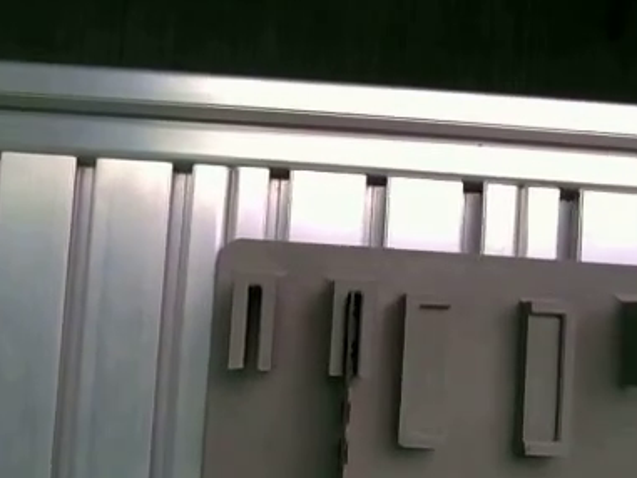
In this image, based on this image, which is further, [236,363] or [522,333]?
[522,333]

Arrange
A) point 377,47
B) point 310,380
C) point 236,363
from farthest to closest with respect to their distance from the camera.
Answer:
point 377,47
point 310,380
point 236,363

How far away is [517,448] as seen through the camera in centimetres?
25.6

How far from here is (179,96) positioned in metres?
0.273

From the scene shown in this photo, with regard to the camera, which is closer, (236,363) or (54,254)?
(236,363)

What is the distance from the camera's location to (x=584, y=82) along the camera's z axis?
1.150 m

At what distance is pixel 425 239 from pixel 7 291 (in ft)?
0.559

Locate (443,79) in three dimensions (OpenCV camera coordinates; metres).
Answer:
(0.207, -0.263, 1.131)

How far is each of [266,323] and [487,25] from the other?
103.4cm

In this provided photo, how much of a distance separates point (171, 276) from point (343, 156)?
0.085 meters

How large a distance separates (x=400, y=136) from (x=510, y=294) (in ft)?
0.256

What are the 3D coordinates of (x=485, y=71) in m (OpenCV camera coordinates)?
(0.277, -0.278, 1.139)

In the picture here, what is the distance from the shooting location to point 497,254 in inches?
10.73

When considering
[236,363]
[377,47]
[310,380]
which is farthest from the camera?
[377,47]

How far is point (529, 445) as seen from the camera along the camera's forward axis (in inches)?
9.73

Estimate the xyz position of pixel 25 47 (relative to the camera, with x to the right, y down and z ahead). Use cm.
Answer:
(-48.6, -31.8, 109.7)

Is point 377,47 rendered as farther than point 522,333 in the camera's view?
Yes

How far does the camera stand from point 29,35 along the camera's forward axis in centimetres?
109.8

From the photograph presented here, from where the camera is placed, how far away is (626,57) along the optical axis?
45.73 inches

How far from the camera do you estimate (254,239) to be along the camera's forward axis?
263 mm

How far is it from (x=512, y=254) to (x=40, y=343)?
19.4 centimetres

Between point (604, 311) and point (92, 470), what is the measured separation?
0.213 meters

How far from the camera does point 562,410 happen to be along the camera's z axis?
24.9 centimetres
